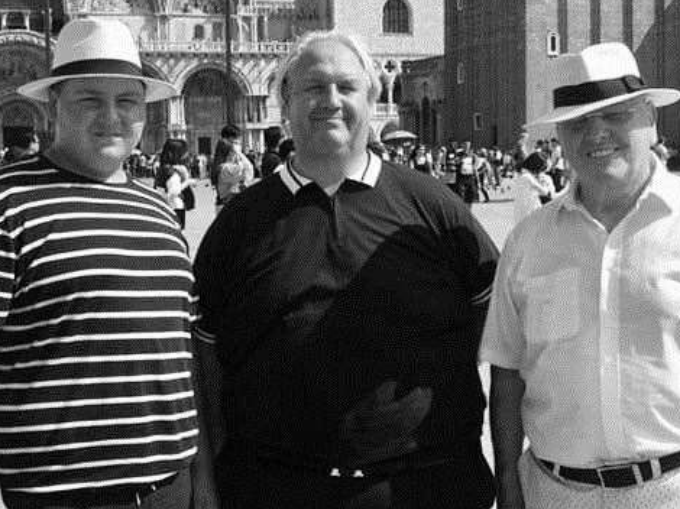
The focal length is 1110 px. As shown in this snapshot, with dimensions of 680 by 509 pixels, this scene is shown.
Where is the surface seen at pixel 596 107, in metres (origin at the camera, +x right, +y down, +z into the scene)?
(0.52, -0.30, 2.24)

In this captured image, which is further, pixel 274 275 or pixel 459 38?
pixel 459 38

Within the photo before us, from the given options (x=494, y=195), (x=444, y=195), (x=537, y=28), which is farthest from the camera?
(x=537, y=28)

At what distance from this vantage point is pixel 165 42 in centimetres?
5946

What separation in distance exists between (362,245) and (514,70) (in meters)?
35.8

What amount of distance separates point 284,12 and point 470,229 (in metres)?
66.5

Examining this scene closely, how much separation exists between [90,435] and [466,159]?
828 inches

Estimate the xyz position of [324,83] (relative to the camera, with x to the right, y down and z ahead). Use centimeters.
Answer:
(-3, -37, 237)

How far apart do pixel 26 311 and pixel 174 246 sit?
1.09 ft

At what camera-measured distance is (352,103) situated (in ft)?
7.80

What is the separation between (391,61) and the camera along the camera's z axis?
6032 cm

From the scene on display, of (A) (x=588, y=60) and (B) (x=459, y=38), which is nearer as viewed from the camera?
(A) (x=588, y=60)

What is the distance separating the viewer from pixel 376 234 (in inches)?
92.2

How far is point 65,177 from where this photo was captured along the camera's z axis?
221 centimetres

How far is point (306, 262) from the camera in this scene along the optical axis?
231 cm

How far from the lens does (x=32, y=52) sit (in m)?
57.1

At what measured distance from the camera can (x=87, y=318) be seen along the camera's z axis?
211 cm

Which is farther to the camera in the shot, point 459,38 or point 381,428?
point 459,38

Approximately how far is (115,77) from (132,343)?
21.4 inches

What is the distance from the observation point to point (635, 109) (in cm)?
231

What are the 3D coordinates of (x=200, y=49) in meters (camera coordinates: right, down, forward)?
(-7.46, -10.94, 59.00)

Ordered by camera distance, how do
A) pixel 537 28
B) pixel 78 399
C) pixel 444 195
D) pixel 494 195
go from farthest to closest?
pixel 537 28
pixel 494 195
pixel 444 195
pixel 78 399

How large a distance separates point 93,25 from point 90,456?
2.93 feet
